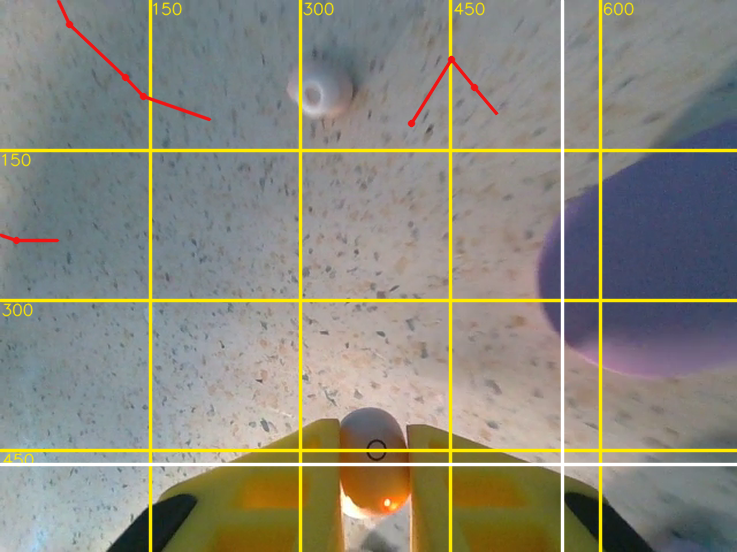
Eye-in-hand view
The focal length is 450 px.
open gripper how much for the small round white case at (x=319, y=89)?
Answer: Roughly 1.9 centimetres
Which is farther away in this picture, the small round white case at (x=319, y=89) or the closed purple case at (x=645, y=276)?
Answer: The small round white case
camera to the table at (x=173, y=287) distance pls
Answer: Roughly 18.2 centimetres
